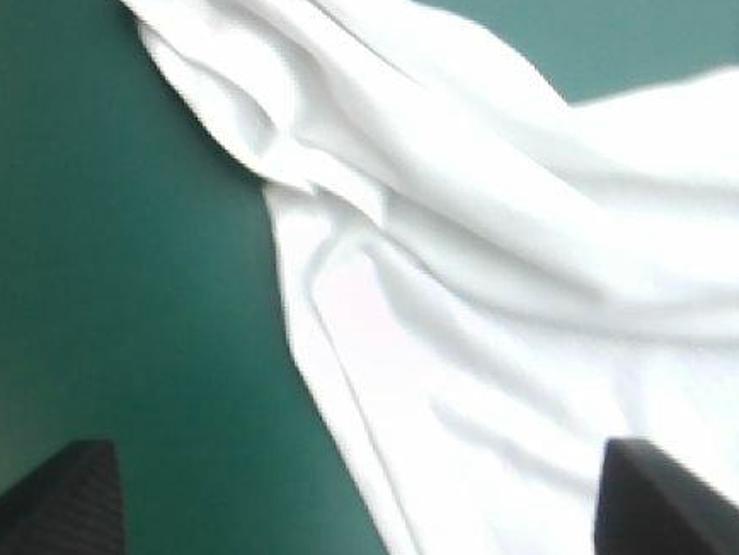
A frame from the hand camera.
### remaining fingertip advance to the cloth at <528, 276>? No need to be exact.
18 centimeters

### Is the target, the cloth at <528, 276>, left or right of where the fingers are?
Right

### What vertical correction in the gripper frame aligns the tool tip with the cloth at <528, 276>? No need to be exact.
Down 4 centimeters

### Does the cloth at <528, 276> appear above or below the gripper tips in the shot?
Above

